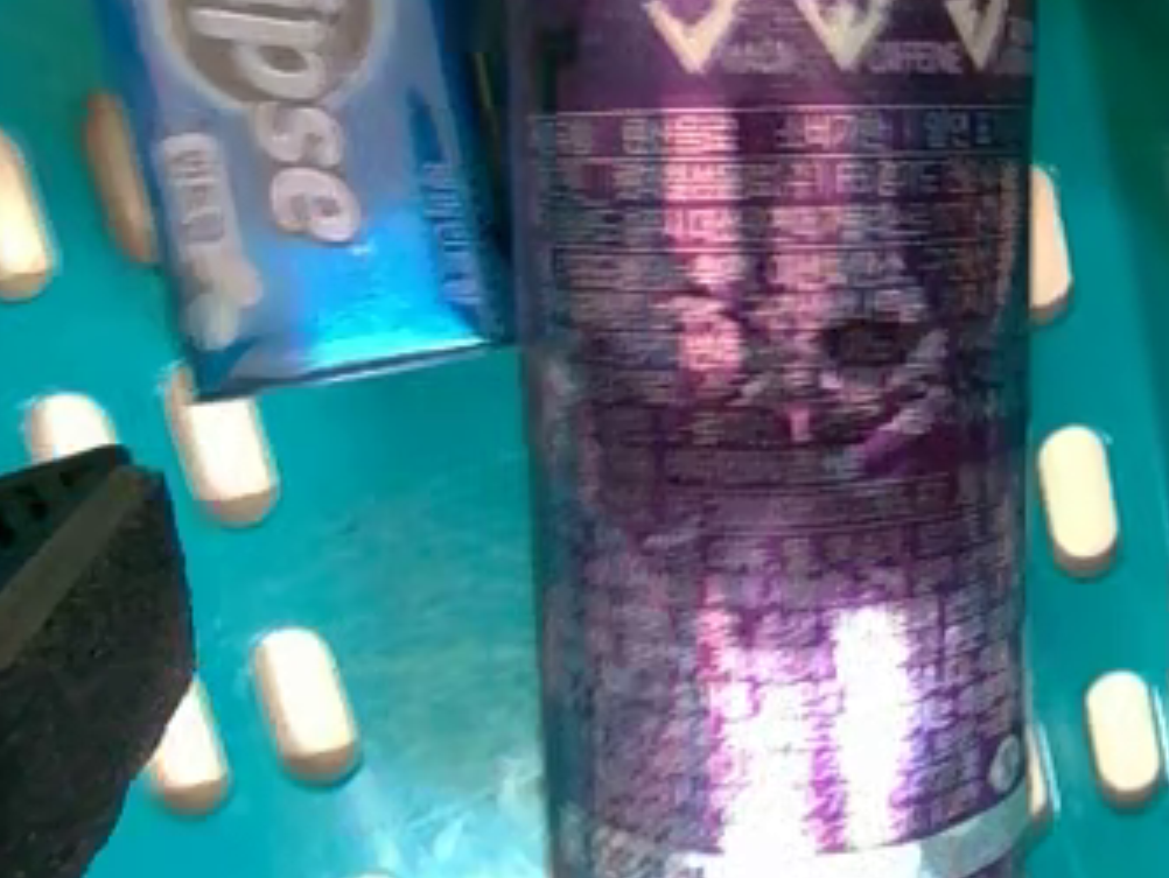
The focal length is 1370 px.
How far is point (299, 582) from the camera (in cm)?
18.0
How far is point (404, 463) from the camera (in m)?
0.179
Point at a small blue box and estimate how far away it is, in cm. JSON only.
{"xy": [278, 19], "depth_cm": 14.5}
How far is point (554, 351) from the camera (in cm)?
13.0
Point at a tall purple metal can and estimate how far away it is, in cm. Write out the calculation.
Pixel: (782, 355)
Endpoints: (520, 324), (1024, 321)
Size in pixels = √((1024 − 520)² + (324 − 321)²) = 504 px
Physical size ≈ 4.8 cm
Depth = focal length × physical size / size in pixels = 1370 × 4.8 / 504 = 13.0 cm
